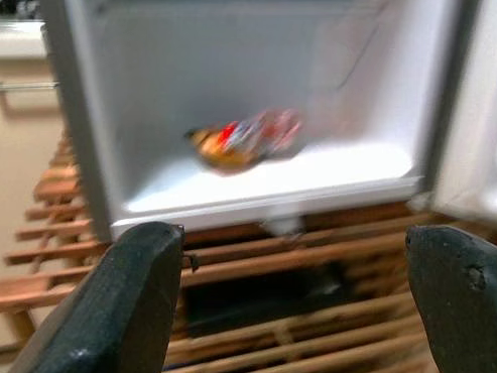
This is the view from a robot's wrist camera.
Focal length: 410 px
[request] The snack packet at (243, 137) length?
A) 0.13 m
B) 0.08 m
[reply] A
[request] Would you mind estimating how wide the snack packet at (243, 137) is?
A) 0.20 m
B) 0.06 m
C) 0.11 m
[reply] B
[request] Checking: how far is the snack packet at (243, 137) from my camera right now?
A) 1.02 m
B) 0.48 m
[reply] B
